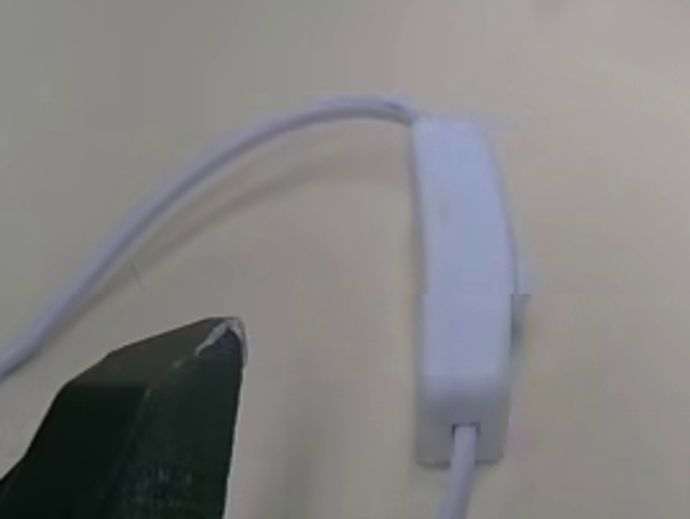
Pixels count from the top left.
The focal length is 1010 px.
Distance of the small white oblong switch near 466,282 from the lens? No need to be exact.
18 centimeters, roughly.

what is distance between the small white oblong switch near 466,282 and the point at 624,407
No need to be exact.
Around 3 centimeters.

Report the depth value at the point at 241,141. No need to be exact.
23 centimeters.

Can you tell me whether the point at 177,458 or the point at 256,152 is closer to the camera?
I'd say the point at 177,458.

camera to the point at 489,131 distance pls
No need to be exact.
Estimated at 22 centimeters.

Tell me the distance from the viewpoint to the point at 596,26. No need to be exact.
Close to 23 centimeters.

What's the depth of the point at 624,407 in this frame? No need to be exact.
Around 17 centimeters.

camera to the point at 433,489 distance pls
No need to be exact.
16 centimeters.

